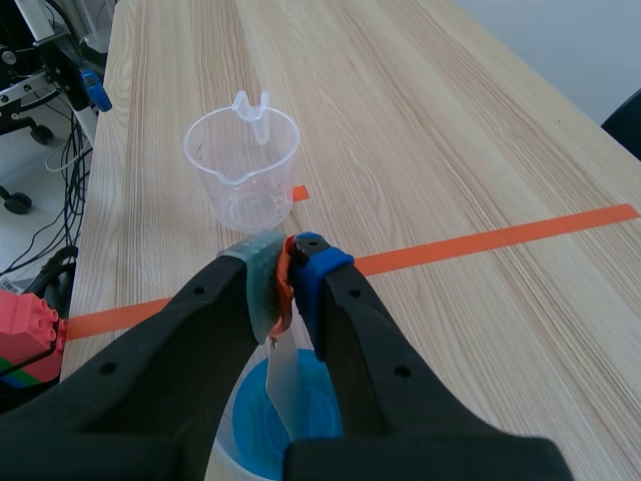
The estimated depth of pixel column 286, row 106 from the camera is 19.5 inches.
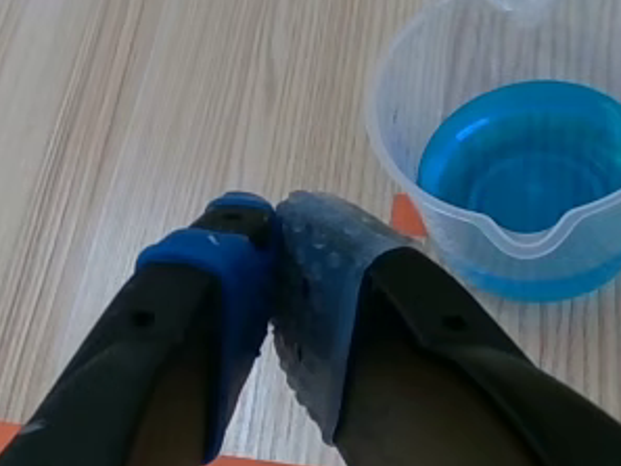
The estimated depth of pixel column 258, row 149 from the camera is 15.0 inches.
